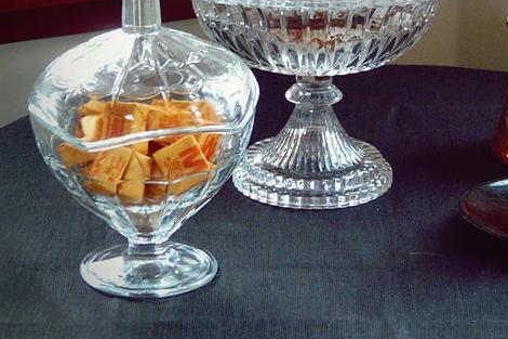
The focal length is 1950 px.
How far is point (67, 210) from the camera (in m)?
1.127
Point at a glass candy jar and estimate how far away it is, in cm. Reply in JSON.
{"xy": [145, 142], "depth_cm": 102.1}
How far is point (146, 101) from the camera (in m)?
1.046
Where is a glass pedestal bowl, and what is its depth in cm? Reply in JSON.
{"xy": [311, 63], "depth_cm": 114.3}
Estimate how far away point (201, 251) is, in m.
1.071
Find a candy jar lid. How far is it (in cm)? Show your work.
Pixel: (143, 83)
Edge pixels: (32, 92), (251, 73)
Apparent span = √((251 - 32)² + (92 - 73)²) = 220 px
True span ≈ 11.9 cm
Distance = focal length · true span / apparent span = 1950 · 11.9 / 220 = 105.5 cm
